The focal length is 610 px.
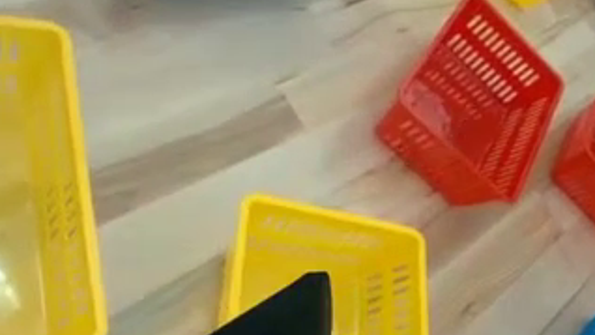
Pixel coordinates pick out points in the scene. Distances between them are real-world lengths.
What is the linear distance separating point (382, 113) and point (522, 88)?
0.14m

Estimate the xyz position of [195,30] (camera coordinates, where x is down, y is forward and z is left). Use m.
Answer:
(-0.088, 0.414, 0.063)

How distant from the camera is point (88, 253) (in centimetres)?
27.6

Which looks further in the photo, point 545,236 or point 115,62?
point 545,236

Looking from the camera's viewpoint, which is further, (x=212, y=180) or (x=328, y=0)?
(x=328, y=0)

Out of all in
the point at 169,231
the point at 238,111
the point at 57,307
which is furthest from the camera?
the point at 238,111

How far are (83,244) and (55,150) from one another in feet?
0.18

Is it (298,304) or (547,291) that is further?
(547,291)

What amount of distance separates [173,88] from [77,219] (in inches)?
5.02

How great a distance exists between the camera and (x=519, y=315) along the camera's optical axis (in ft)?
1.45

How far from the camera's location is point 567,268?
19.03 inches

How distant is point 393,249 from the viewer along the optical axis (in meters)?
0.36

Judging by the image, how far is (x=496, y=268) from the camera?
0.45 metres

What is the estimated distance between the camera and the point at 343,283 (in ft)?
1.24

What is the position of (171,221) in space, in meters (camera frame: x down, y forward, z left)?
(0.031, 0.355, 0.068)

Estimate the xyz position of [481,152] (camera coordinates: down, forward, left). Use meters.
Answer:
(-0.013, 0.482, -0.151)

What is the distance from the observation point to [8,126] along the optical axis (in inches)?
13.33

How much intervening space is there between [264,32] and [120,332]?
22.2 centimetres

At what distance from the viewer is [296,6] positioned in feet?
1.51

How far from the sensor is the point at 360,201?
41.7 centimetres

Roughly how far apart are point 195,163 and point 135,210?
0.150 ft

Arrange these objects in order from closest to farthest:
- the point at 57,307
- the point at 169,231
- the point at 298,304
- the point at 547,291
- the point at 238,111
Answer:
the point at 298,304 < the point at 57,307 < the point at 169,231 < the point at 238,111 < the point at 547,291
